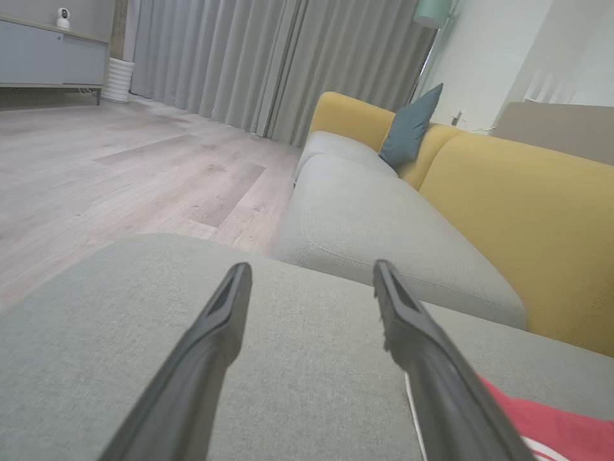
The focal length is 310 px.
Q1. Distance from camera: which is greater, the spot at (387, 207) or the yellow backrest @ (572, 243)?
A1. spot at (387, 207)

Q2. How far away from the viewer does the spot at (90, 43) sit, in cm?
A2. 221.3

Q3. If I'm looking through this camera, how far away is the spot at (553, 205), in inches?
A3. 29.8

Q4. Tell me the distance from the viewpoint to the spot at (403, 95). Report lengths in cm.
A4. 346.7

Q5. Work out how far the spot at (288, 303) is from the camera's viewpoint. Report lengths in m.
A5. 0.357

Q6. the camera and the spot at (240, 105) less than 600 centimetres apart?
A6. yes

